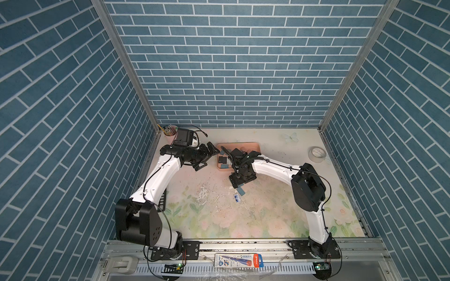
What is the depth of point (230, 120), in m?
1.23
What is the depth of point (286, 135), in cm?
119.8
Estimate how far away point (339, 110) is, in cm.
108.9
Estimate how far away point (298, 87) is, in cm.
102.9
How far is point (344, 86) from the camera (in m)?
0.99
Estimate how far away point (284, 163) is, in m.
0.60
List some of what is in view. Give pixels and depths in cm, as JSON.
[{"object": "tape roll", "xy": [316, 154], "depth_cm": 110.1}]
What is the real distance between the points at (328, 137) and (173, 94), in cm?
108.3
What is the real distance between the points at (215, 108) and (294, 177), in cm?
76.6
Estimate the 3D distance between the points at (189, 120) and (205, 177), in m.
0.46
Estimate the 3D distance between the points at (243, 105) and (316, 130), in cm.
56.3
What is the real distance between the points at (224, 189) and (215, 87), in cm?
59.6
